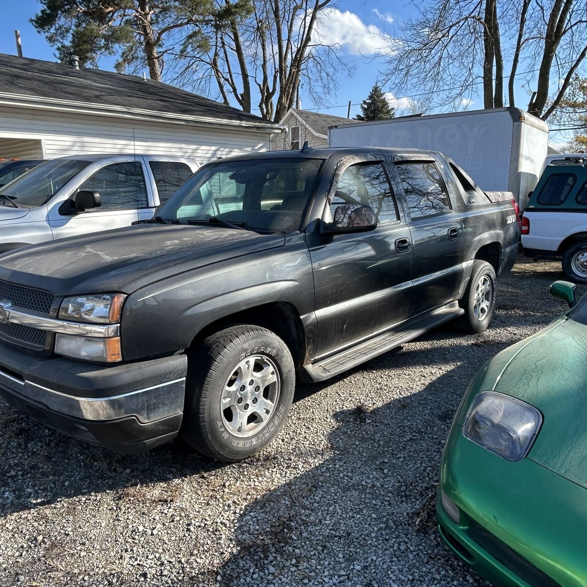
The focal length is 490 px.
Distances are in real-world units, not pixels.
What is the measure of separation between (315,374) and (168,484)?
115cm

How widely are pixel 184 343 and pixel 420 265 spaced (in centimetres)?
233

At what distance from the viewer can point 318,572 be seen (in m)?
2.17

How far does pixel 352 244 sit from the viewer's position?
3512 millimetres

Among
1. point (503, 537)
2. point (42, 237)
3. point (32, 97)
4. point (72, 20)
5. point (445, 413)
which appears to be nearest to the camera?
point (503, 537)

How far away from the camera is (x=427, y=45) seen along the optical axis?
16.8 meters

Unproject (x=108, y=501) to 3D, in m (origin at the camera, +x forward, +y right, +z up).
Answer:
(2.68, -1.01, -1.14)

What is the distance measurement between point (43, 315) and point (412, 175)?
10.5 feet

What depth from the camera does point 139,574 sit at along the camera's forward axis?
7.15 ft

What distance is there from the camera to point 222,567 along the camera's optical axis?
2.21 metres

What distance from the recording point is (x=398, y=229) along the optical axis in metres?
3.97

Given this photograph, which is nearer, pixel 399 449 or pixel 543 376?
pixel 543 376

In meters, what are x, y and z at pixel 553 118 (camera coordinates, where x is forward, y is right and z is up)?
(18.44, 9.81, 6.62)

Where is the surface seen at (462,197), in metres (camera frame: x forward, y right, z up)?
(4.88, 1.69, 0.95)

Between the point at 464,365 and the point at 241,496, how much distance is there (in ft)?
8.54

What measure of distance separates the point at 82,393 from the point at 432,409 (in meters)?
2.46

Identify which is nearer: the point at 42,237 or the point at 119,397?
the point at 119,397

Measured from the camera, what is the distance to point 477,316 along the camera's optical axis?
17.3 feet

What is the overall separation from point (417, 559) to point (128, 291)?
1863 millimetres

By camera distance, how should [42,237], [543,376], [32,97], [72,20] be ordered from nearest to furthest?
[543,376]
[42,237]
[32,97]
[72,20]

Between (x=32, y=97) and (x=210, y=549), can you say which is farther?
(x=32, y=97)

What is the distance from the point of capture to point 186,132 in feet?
45.9

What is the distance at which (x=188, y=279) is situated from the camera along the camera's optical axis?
2607 millimetres
